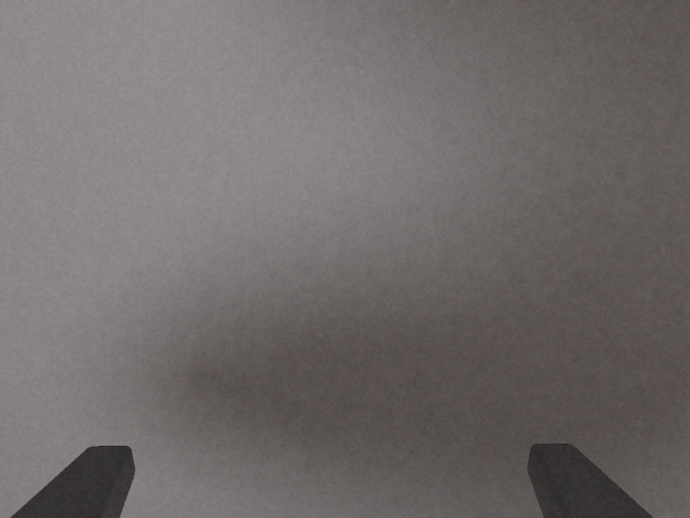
Camera-to-point (199, 342) range?
A) 23.8 cm
B) 11.5 cm
B)
Work out whether point (499, 49) or point (4, 450) is the more distant one.
A) point (4, 450)
B) point (499, 49)
A)
From the viewpoint of this shot, is point (122, 80) under 4 cm away?
A) No
B) Yes
A)
Estimate how far from the lens point (254, 253) is.
A) 5.1 cm
B) 22.6 cm
C) 10.8 cm
D) 47.3 cm
C)
